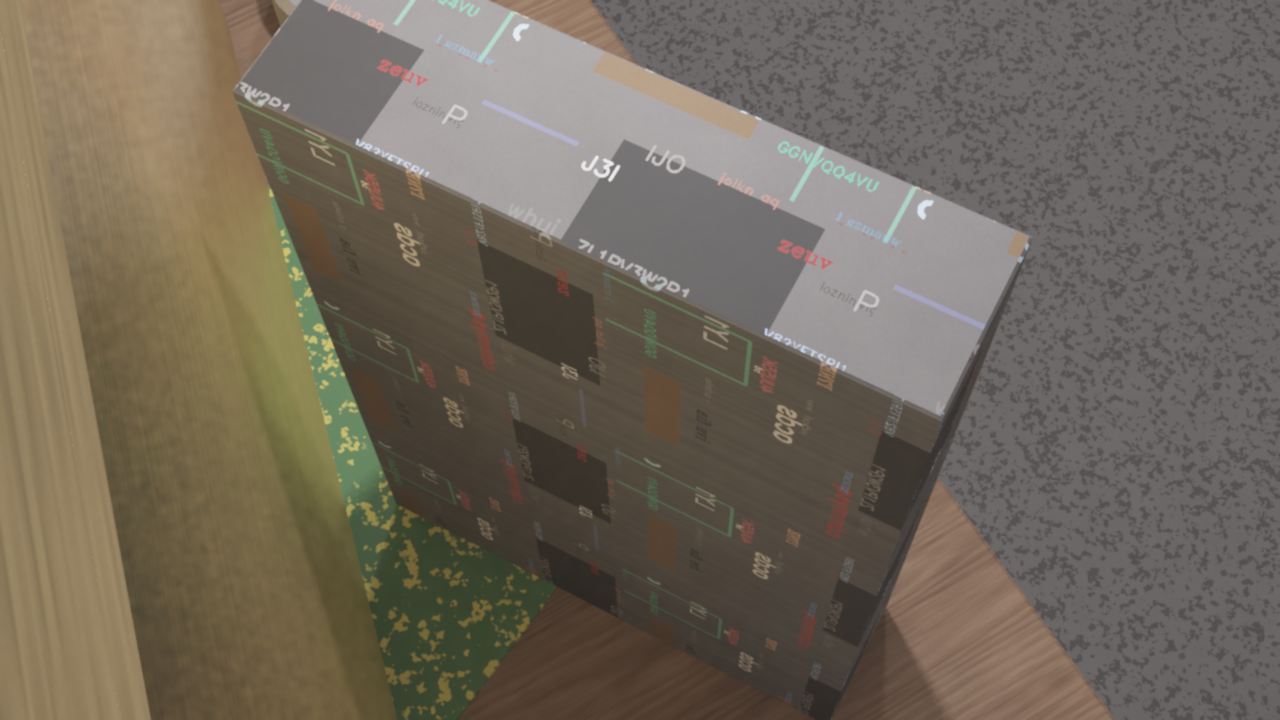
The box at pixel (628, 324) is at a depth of 43 cm.
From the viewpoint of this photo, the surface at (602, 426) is 50 cm away.
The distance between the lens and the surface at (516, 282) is 44 cm.
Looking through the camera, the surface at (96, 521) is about 25 cm away.
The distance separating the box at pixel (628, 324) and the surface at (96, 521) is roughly 20 cm.
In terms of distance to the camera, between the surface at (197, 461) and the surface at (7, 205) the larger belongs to the surface at (197, 461).
